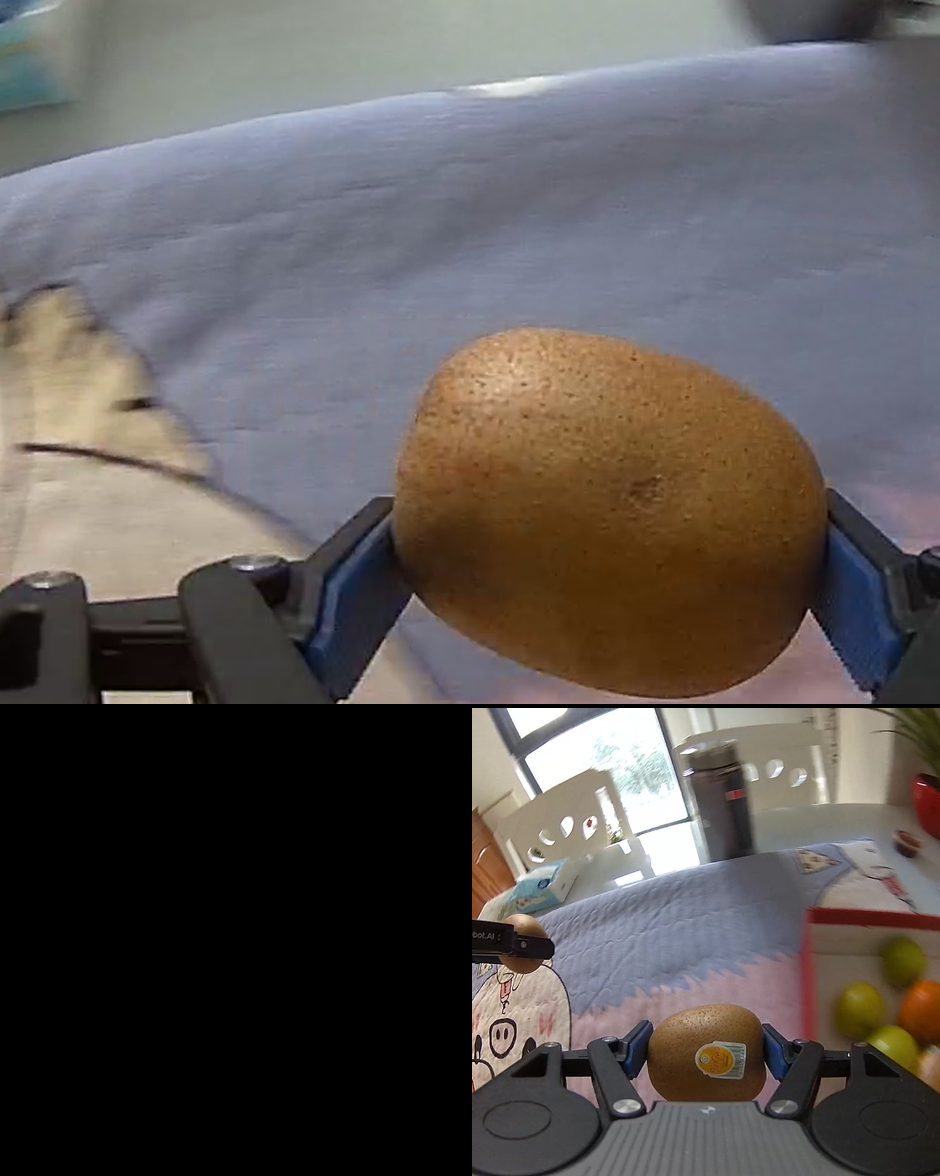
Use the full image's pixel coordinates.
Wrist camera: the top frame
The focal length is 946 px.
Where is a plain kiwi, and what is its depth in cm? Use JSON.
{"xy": [609, 515], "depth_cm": 11.4}
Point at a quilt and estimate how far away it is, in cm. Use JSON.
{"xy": [598, 185], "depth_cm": 30.9}
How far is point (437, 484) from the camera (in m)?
0.12
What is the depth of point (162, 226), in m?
0.28
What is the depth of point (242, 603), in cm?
8.8
